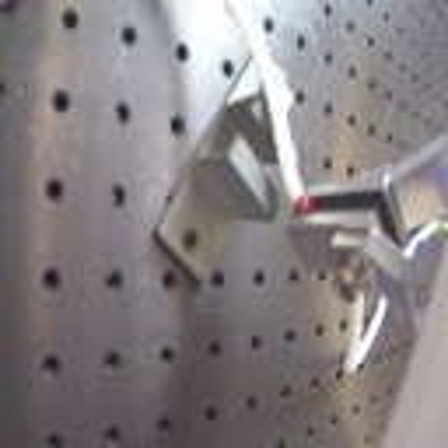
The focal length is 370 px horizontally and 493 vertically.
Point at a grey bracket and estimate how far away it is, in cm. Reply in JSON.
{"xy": [225, 183], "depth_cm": 14.6}
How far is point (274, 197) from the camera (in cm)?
14.5
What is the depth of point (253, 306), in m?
0.177
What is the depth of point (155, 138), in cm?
14.4
